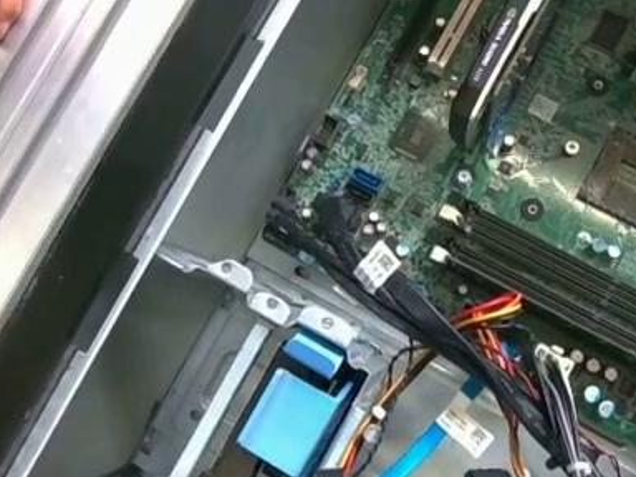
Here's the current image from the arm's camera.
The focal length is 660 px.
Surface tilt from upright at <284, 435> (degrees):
83
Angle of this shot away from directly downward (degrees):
14
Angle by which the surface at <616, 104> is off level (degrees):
1
